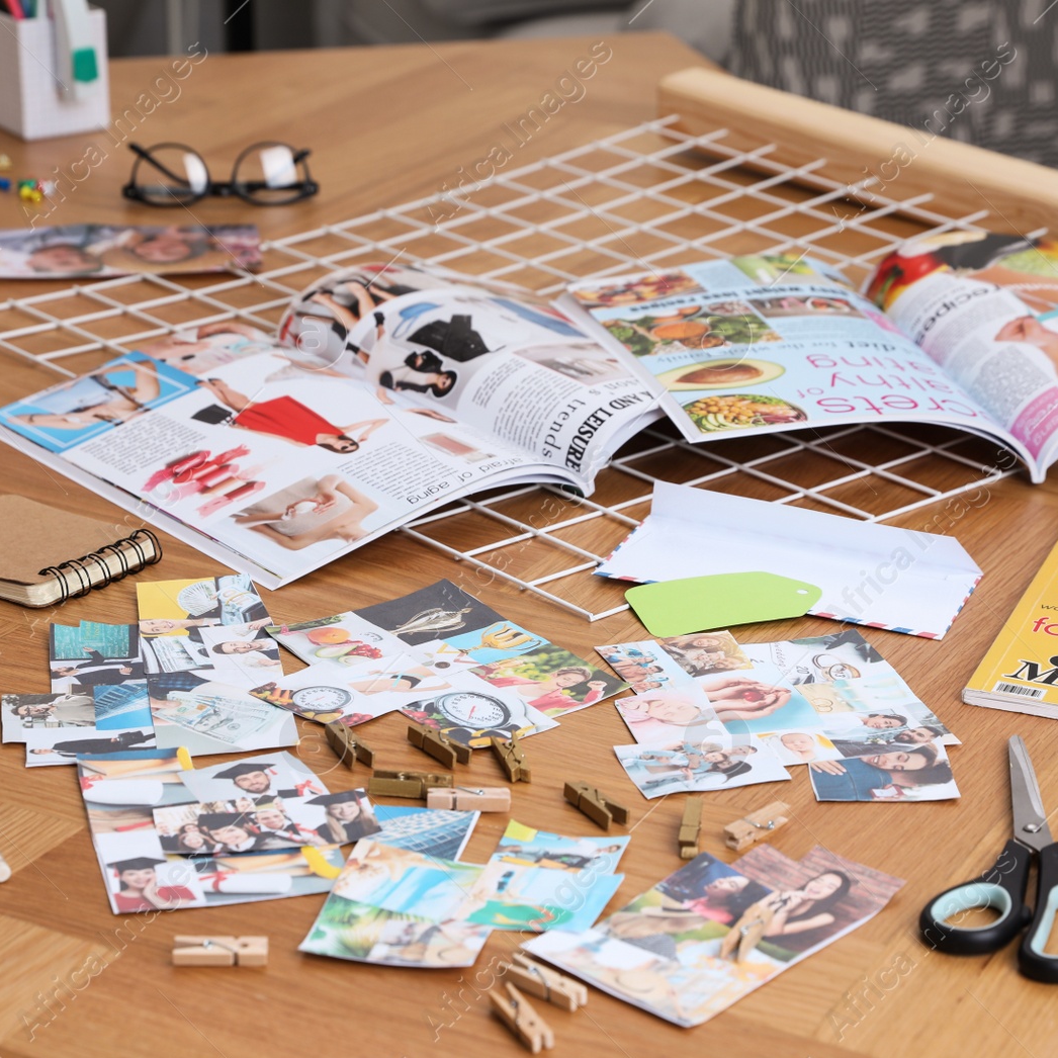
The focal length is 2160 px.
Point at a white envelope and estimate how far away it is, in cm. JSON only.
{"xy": [803, 552], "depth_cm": 110.3}
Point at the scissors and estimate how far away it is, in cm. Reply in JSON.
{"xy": [1015, 890], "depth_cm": 88.6}
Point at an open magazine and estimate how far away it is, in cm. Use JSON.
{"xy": [337, 416], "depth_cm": 117.1}
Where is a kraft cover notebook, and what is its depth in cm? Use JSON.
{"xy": [26, 550], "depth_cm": 107.1}
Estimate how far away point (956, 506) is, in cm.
115.5
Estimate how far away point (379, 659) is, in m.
1.009
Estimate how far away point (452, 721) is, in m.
0.970
